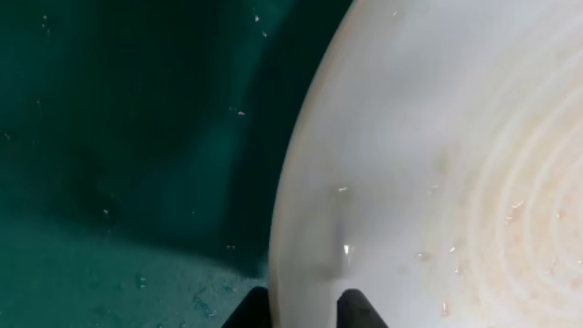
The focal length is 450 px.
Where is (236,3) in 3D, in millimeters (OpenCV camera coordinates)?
(-10, -29, 80)

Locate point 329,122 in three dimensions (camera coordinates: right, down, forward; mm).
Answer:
(8, -8, 90)

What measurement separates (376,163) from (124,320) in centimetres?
6.9

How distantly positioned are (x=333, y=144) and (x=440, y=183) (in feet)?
0.09

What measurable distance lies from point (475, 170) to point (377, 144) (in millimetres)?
24

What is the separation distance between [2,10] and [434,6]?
7.7cm

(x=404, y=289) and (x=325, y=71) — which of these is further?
(x=404, y=289)

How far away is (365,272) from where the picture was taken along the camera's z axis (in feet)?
0.35

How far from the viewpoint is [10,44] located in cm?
7.8

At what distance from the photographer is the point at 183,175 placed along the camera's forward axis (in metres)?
0.09

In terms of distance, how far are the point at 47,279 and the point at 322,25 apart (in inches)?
3.13

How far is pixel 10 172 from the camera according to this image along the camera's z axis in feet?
0.29

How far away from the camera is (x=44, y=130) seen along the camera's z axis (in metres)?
0.09

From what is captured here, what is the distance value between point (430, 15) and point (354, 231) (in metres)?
0.05

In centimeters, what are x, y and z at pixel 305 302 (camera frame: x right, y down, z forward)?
(0.3, 3.3, 10.6)

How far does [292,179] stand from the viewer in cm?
9.4

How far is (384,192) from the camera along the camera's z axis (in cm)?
9.8

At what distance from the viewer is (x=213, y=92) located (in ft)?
0.28

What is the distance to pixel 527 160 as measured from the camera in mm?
98

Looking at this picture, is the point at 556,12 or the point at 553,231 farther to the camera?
the point at 553,231

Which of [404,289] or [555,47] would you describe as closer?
[555,47]
